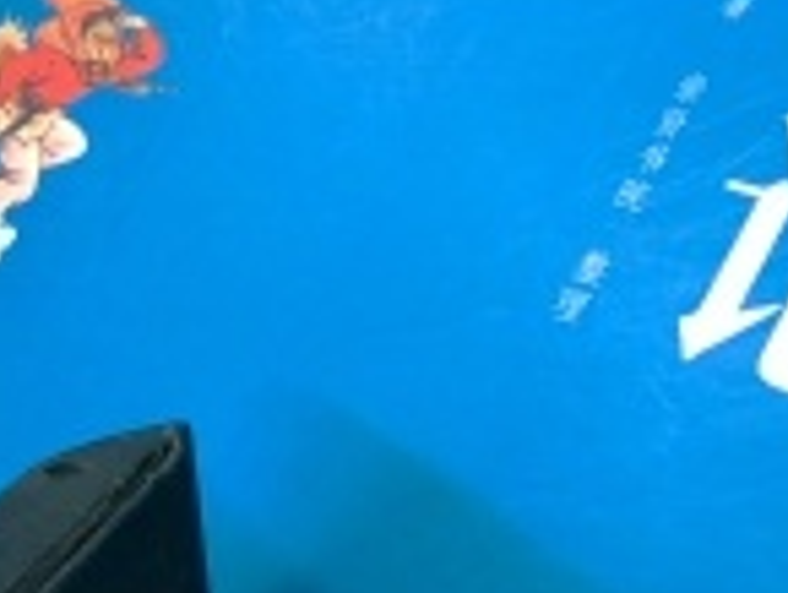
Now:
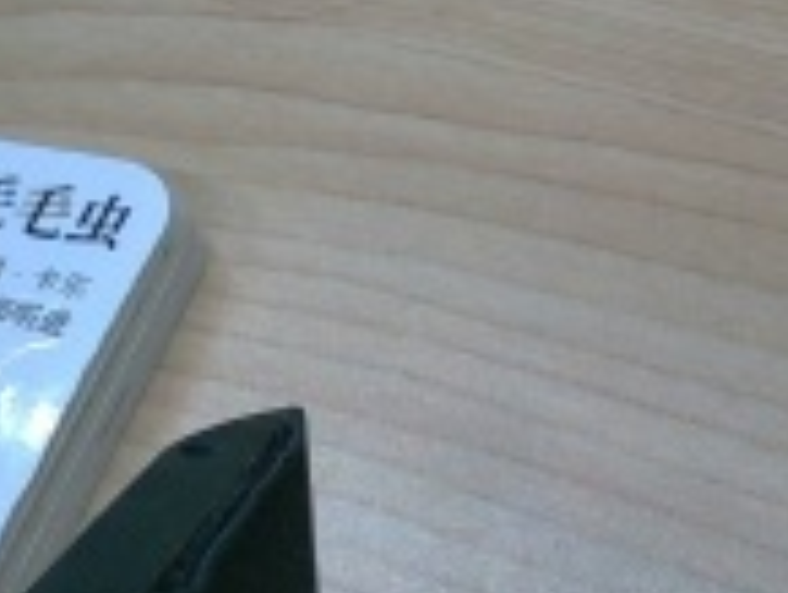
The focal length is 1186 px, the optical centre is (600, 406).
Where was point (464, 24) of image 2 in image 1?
out of view
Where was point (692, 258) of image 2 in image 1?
out of view
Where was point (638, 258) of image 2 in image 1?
out of view
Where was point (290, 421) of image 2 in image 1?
on the gripper
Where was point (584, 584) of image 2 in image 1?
out of view
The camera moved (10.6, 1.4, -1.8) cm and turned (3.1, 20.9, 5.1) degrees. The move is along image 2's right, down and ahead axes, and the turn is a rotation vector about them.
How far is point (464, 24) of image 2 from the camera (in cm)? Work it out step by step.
In image 1: out of view, so can't triangulate
Depth by eye ≈ 17.0 cm
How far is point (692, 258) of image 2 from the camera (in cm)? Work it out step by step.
In image 1: out of view, so can't triangulate
Depth by eye ≈ 14.5 cm
